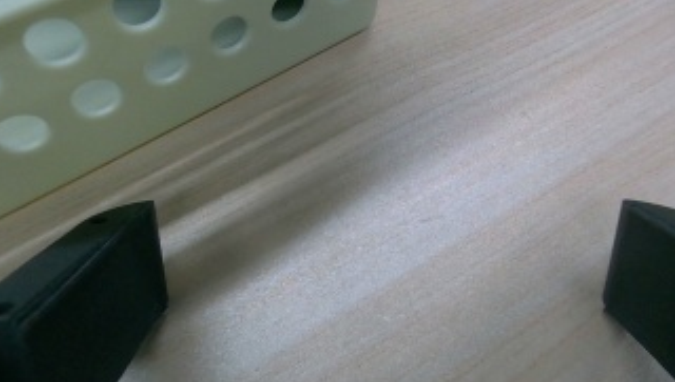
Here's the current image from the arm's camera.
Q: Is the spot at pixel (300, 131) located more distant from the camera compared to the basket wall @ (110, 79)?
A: yes
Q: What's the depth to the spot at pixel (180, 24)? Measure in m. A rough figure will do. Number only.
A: 0.09
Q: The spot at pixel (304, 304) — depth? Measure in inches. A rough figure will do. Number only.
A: 4
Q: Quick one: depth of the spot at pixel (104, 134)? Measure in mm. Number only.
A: 102
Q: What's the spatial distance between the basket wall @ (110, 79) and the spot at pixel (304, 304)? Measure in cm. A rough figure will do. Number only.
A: 6
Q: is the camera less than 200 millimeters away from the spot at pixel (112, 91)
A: yes
